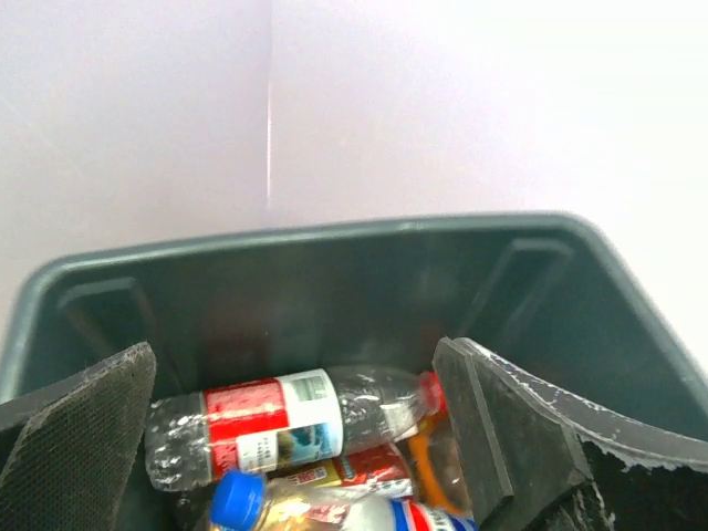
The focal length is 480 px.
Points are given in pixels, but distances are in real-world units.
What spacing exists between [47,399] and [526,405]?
94 millimetres

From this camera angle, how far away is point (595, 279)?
273 millimetres

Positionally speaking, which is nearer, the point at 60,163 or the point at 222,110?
the point at 60,163

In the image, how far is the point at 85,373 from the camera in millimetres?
107

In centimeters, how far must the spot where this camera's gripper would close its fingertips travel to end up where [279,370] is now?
22.2

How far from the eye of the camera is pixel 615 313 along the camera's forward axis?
26.1cm

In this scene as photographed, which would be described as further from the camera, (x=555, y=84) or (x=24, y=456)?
(x=555, y=84)

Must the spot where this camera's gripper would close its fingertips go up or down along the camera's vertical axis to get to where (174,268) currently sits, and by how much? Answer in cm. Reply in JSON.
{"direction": "up", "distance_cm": 2.4}

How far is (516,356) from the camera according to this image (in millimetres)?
343

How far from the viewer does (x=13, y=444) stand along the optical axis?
74 mm

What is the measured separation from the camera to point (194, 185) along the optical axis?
49.1 cm

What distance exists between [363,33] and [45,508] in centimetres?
44.9

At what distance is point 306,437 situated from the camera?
0.326 meters

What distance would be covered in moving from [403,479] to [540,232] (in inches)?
7.51

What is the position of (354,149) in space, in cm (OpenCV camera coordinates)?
(0.0, -13.0, 53.6)

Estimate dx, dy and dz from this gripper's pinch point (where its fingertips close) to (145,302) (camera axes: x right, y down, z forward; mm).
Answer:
(-100, -5, 109)

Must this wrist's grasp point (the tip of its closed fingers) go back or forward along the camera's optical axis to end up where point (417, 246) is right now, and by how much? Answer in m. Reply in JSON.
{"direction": "forward", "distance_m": 0.132}

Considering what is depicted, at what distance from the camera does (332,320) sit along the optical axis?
12.60 inches

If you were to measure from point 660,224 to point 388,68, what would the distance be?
0.931 feet

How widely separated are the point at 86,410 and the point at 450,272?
239 mm

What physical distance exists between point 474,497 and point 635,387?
17.6 centimetres

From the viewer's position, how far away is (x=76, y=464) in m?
0.093

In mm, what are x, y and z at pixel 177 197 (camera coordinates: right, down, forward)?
(-180, -69, 474)

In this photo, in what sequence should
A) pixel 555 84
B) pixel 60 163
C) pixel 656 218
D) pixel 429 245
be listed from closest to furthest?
pixel 429 245
pixel 60 163
pixel 555 84
pixel 656 218

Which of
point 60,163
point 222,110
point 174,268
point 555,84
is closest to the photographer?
point 174,268

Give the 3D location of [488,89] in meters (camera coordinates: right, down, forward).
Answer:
(0.118, -0.156, 0.426)

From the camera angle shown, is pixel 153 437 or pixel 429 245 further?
pixel 153 437
